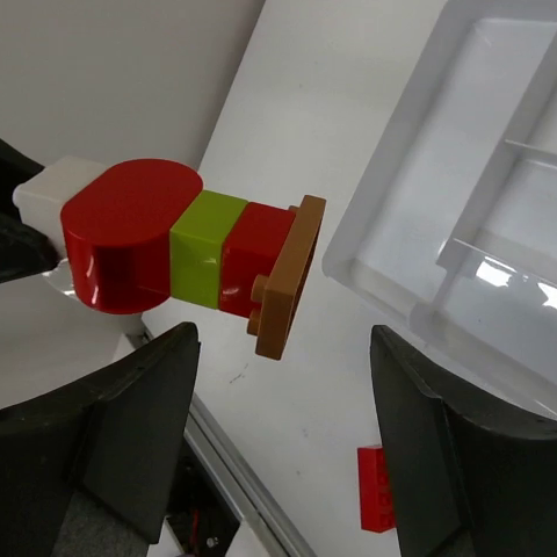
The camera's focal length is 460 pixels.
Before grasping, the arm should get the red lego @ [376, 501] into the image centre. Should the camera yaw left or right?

right

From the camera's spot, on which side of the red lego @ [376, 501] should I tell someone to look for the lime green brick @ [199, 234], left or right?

left

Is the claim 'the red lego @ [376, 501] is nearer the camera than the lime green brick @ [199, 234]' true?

no

